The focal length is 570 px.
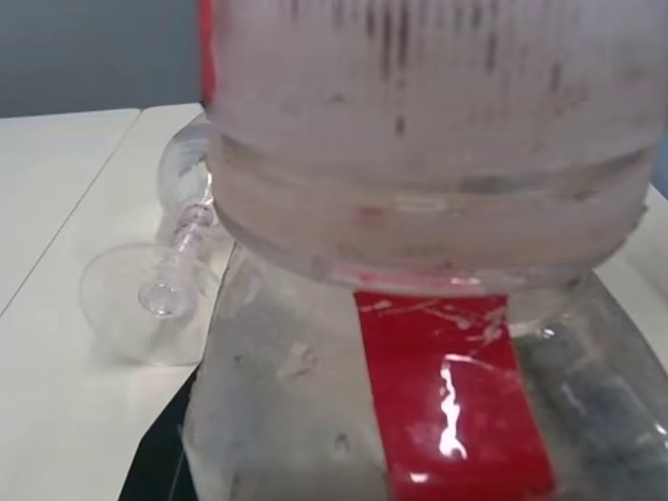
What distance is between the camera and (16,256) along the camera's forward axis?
14.24 inches

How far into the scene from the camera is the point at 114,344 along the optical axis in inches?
11.08

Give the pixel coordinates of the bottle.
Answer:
(458, 407)

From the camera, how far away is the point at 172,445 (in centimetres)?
6.7

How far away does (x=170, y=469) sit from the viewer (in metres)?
0.064

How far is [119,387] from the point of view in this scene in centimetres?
25.9

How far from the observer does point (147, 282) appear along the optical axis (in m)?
0.316

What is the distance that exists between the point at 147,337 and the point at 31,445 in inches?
2.76

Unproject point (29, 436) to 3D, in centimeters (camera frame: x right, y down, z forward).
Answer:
(-13.1, 8.0, 24.0)

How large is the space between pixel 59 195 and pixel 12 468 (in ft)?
0.844

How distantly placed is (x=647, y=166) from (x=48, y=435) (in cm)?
25.4

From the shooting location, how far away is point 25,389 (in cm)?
26.3

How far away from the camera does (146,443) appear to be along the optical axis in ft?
0.224

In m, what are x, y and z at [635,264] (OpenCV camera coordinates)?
(0.166, 0.008, 0.311)
